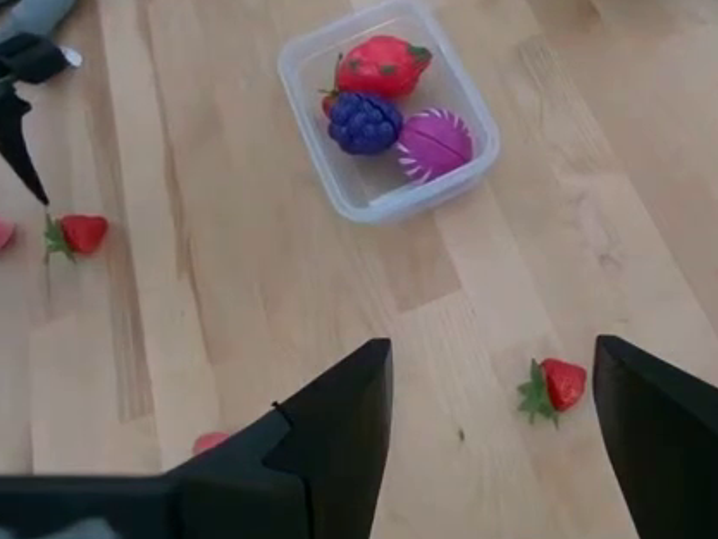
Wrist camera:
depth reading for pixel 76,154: 53 centimeters
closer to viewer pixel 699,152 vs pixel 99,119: pixel 699,152
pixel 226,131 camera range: 49 centimeters
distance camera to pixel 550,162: 40 centimeters
